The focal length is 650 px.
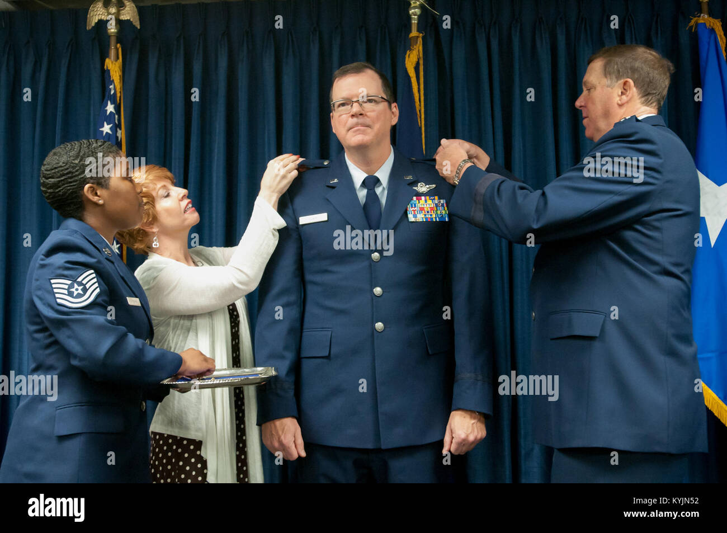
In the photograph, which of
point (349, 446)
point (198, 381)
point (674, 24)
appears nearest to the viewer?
point (198, 381)

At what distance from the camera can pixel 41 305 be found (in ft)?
5.29

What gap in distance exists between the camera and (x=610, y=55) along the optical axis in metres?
2.05

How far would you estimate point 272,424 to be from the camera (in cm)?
209

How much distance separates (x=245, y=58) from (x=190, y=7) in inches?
15.1

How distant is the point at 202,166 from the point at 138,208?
46.9 inches

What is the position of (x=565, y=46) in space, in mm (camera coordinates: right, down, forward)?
(919, -1002, 2936)

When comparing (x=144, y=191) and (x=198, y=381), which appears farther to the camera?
(x=144, y=191)

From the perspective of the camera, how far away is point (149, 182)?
90.2 inches

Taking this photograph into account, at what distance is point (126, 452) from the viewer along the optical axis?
5.60ft

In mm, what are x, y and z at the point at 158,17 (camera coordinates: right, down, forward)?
(-972, -1180, 3062)

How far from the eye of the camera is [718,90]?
280cm

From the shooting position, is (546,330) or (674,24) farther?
(674,24)

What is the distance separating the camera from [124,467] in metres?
1.69

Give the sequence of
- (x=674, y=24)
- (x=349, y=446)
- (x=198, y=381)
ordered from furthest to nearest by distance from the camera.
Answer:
(x=674, y=24) → (x=349, y=446) → (x=198, y=381)

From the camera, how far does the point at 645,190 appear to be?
5.94ft

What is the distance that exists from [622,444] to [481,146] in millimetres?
1571

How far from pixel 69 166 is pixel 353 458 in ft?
4.01

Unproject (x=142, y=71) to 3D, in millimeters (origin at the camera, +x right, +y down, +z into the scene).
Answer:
(-1054, -928, 3078)

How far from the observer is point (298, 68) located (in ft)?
9.83

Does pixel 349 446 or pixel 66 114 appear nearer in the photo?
pixel 349 446

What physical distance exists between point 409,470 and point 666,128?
132 centimetres

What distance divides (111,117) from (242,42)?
70cm
